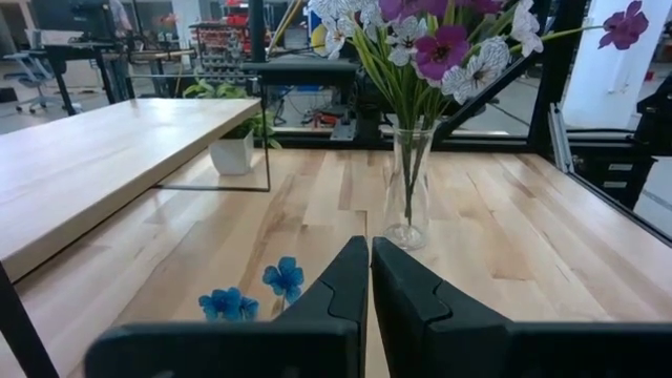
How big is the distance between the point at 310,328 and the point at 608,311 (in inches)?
16.49

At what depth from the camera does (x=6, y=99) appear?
11.890 ft

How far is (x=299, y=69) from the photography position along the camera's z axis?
104.2 centimetres

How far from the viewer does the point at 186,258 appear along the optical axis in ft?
1.29

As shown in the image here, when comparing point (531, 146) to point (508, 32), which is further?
point (531, 146)

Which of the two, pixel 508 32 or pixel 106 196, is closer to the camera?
pixel 106 196

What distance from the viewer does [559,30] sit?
69.7 cm

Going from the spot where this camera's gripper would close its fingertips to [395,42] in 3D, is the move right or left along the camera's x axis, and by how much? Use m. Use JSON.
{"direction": "right", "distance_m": 0.044}

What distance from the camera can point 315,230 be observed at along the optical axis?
0.45 meters

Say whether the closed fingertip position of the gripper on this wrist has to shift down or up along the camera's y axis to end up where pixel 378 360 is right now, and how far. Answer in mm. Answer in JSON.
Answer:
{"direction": "down", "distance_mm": 118}

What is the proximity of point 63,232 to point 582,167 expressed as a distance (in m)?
0.96

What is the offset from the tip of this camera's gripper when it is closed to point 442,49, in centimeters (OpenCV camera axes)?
(8.5, -15.0, 20.2)

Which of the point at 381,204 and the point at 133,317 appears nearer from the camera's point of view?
the point at 133,317

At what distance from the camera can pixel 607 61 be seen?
10.071 ft

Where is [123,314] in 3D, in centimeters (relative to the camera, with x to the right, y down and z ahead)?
(-20.4, 11.5, 31.8)

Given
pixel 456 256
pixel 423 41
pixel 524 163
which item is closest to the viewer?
pixel 423 41

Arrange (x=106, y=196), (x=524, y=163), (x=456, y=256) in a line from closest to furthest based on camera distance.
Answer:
(x=106, y=196) < (x=456, y=256) < (x=524, y=163)

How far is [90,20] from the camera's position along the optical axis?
3104 mm

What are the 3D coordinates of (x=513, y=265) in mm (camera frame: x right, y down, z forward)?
(213, 88, 411)

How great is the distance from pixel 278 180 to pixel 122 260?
286 millimetres

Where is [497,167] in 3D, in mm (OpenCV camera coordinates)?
(332, -53, 710)

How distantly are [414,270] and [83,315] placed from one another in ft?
1.20

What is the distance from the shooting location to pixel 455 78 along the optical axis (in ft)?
0.99

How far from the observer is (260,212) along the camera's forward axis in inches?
19.68

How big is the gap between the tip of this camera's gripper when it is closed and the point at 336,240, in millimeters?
317

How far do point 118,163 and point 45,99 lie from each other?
4396mm

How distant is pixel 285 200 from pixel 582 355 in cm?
51.5
